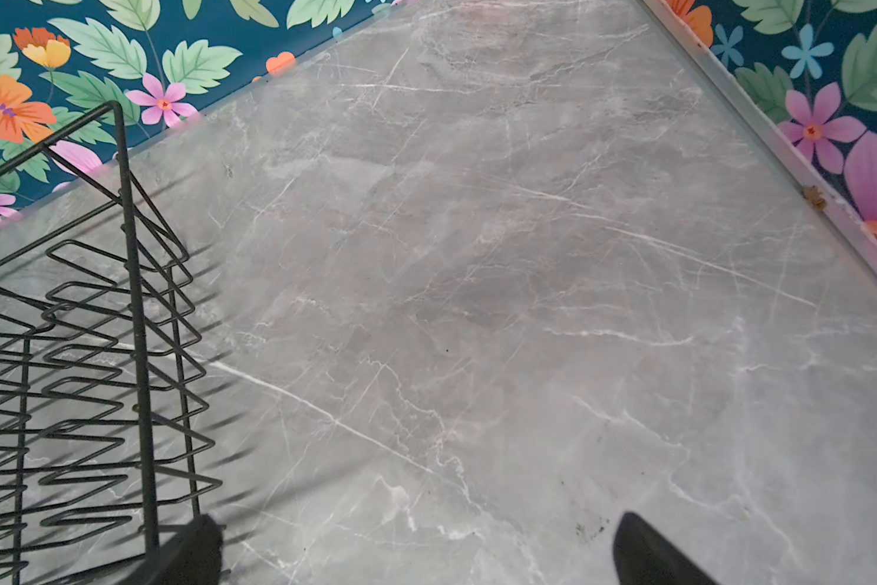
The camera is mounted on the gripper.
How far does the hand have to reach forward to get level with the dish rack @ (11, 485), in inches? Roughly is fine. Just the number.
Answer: 7
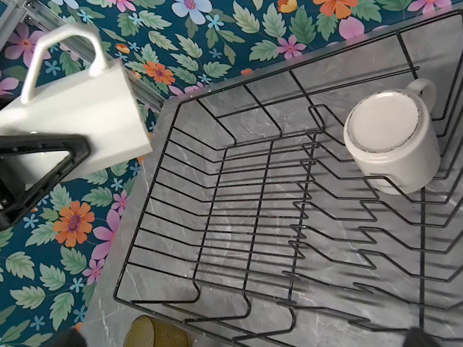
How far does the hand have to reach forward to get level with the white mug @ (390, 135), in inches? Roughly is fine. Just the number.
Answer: 9
